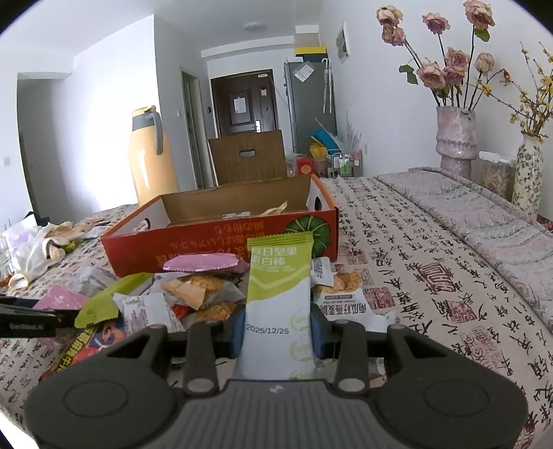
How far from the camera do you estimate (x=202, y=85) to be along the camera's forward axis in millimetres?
3756

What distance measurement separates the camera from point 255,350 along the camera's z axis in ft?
0.381

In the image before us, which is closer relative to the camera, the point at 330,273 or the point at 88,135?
the point at 330,273

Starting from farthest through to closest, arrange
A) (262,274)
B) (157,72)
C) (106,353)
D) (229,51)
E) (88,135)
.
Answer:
1. (229,51)
2. (88,135)
3. (157,72)
4. (262,274)
5. (106,353)

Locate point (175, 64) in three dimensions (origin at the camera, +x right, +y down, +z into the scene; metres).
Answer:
(-1.386, -2.524, 2.619)

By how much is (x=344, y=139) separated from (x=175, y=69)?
2.441 m

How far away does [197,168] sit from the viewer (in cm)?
360.2

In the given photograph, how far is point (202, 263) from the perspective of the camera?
0.799ft

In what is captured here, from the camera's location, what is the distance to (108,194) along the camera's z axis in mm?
2806

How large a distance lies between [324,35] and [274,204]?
10.955ft

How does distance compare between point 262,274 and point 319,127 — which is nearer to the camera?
point 262,274

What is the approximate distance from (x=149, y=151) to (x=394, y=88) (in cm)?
128.1

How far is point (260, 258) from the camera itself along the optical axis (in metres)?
0.174

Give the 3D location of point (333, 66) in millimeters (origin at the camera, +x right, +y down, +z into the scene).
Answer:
(649, -2117, 2364)

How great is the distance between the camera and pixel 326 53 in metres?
2.507

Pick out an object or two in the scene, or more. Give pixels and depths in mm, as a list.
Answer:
- calligraphy-print tablecloth [414, 269]: 281 mm
- green-and-white nut bar [278, 297]: 144 mm

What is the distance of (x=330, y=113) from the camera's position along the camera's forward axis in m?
2.816

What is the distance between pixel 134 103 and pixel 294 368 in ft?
10.771
